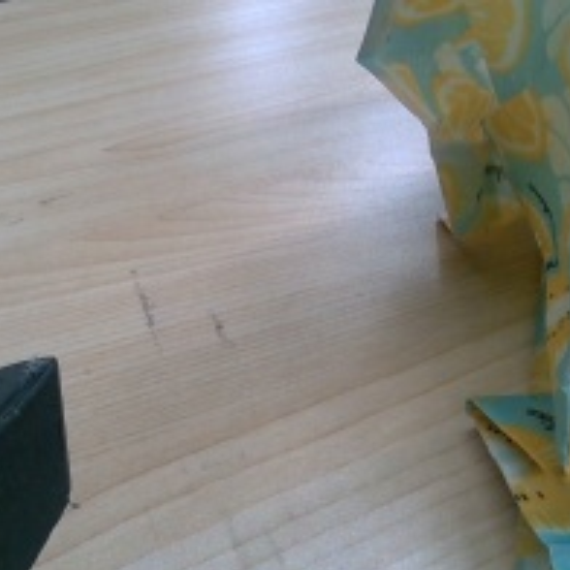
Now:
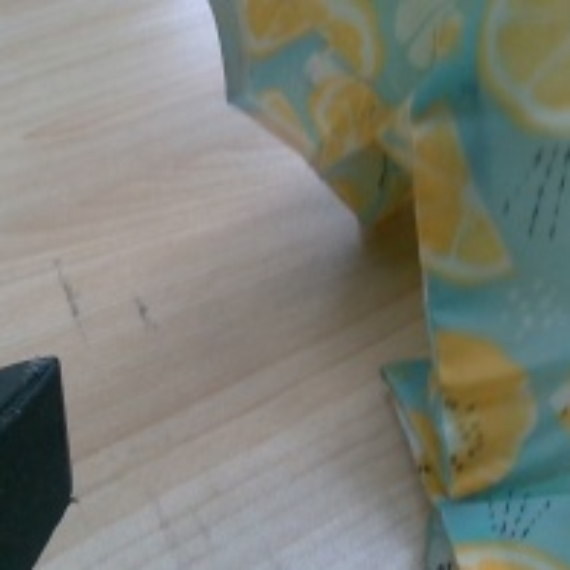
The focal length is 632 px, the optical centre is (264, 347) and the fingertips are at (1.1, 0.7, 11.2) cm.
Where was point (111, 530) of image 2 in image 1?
[182, 545]
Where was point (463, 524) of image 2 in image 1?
out of view
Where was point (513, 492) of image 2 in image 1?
out of view
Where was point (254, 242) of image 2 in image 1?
[333, 270]
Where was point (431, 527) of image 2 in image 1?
out of view
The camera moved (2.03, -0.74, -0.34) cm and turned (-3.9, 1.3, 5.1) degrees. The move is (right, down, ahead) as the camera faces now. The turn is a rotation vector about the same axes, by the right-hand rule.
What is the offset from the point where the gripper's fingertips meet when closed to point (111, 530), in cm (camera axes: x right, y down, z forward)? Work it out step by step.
Same point in image 1: (182, 545)
Lens distortion: small
Without the rotation = (182, 545) rotated by (3.9, -1.3, -5.1) degrees = (185, 506)
Disparity in x = 185 - 111 = 74 px
Pixels from centre = 185 - 264 = -79 px
Depth = (focal length · move right - pixels from centre · move ahead) / disparity = (632 · 2.03 - (-79) · (-0.34)) / 74 = (1282.96 - 26.86) / 74 = 1256.1 / 74 = 17.0 cm
Right of the camera = (x - centre x) · depth / focal length = (111 - 264) · 17.0 / 632 = -4.1 cm
Down from the camera = (y - centre y) · depth / focal length = (530 - 347) · 17.0 / 632 = 4.9 cm
Offset = (right, down, depth) - fingertips = (-4.1, 4.9, 17.0) - (1.1, 0.7, 11.2) = (-5.2, 4.2, 5.8) cm
Is that point where the fingertips would close? no
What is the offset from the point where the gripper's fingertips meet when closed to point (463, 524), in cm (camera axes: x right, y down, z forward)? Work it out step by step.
Same point in image 1: out of view, so can't triangulate
Depth by eye ≈ 15.0 cm
Right of the camera = (x - centre x) · depth / focal length = (463 - 264) · 15.0 / 632 = 4.7 cm
Down from the camera = (y - centre y) · depth / focal length = (524 - 347) · 15.0 / 632 = 4.2 cm
Offset = (right, down, depth) - fingertips = (4.7, 4.2, 15.0) - (1.1, 0.7, 11.2) = (3.6, 3.5, 3.8) cm
Is that point where the fingertips would close? no
